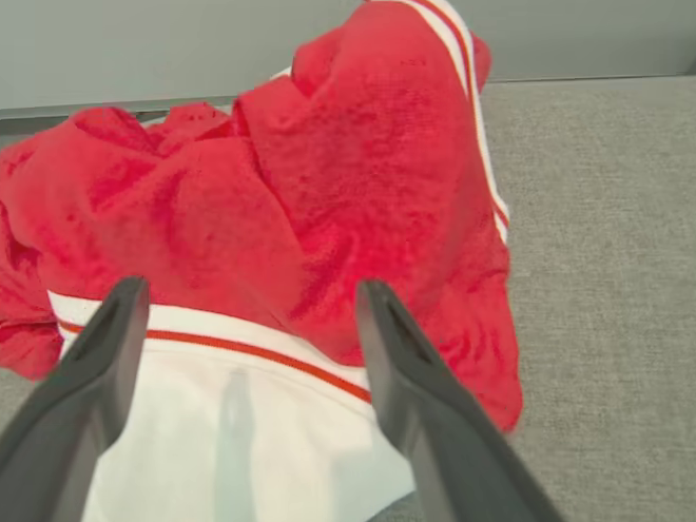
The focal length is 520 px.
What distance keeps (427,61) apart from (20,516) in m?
0.149

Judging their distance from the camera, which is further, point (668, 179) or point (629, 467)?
point (668, 179)

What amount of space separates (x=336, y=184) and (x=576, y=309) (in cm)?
10.0

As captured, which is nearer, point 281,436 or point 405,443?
point 405,443

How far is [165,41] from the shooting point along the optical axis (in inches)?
20.47

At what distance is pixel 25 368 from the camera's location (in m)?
0.185

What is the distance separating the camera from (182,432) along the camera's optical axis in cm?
16.2

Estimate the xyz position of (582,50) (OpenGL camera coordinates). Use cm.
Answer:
(22.2, 20.4, -55.1)

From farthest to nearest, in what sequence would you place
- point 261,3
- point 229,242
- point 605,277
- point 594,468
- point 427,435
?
point 261,3, point 605,277, point 594,468, point 229,242, point 427,435

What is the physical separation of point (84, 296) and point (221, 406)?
0.190 ft

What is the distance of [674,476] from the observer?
6.74 inches

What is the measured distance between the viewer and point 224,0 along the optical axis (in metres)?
0.479

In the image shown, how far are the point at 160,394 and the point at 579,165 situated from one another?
7.32 inches

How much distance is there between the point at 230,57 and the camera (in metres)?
0.542

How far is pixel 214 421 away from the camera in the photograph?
16.3cm

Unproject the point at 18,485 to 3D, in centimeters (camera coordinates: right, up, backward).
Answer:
(-4.0, -2.8, -5.6)

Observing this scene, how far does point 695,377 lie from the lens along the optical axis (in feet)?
0.607

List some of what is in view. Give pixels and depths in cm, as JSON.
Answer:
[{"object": "red garment", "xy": [247, 210], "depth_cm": 14.6}]
